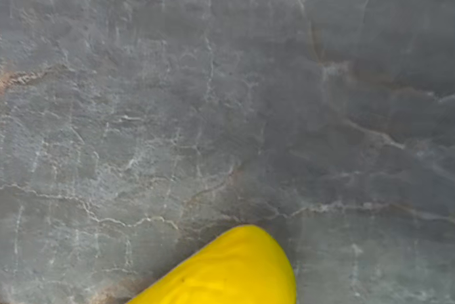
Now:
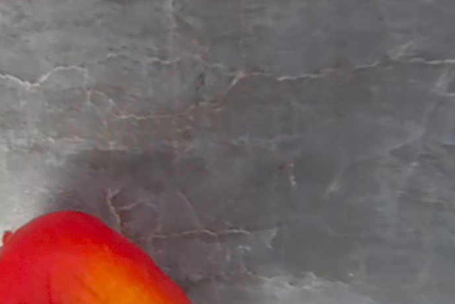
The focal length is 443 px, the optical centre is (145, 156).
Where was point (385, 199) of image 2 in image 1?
out of view
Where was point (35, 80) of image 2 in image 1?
out of view
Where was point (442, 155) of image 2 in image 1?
out of view
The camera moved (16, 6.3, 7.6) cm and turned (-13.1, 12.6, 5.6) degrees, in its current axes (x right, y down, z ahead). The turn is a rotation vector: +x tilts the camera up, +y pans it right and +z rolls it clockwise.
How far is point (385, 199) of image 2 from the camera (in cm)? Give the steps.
Match in image 1: out of view, so can't triangulate
Estimated depth ≈ 12.7 cm
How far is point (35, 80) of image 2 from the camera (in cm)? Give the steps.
Match in image 1: out of view, so can't triangulate
Estimated depth ≈ 12.5 cm
